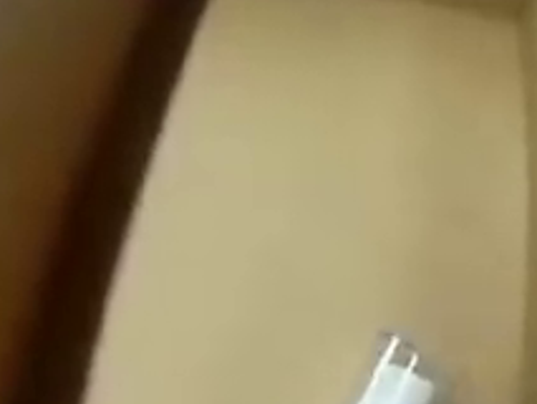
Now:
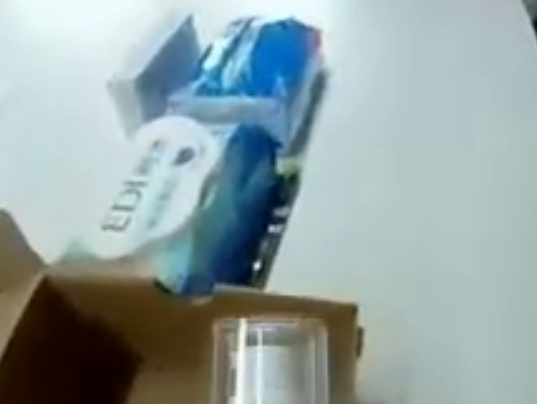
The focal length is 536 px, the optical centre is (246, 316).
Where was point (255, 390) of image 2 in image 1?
moved
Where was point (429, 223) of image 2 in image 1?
out of view
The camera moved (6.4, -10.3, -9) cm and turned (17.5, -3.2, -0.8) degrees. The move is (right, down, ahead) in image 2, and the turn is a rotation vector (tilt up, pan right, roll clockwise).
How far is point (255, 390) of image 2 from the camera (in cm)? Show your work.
Match in image 1: it moved, so can't triangulate
Estimated depth: about 11.6 cm
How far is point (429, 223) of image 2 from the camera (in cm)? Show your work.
Match in image 1: out of view, so can't triangulate
Estimated depth: about 34.5 cm
